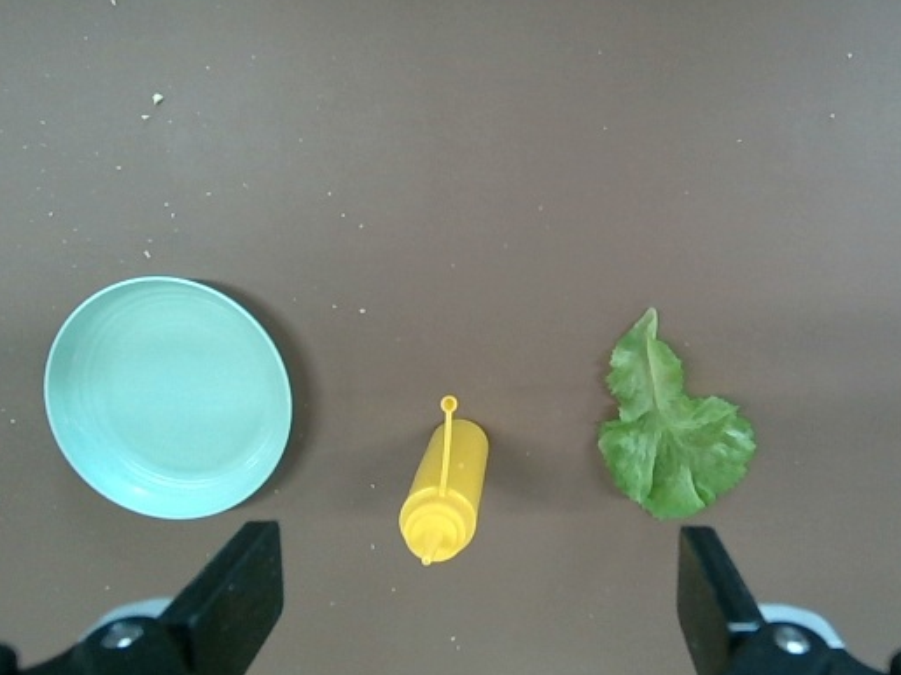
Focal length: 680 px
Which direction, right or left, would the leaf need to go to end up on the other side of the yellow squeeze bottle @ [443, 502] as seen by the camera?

Left

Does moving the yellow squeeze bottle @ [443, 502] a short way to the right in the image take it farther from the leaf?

No

